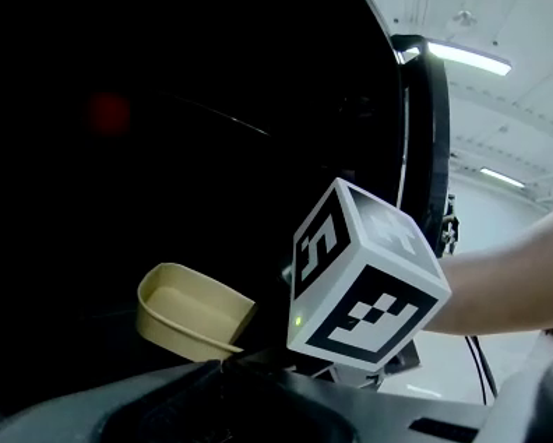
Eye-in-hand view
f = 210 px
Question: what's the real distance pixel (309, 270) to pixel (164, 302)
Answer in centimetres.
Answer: 22cm

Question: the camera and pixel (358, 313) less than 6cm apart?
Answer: no

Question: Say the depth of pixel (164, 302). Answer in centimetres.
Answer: 24cm

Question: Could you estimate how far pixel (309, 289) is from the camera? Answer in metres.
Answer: 0.12m

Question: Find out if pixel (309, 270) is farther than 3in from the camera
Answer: yes

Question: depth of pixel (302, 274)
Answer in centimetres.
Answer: 13cm

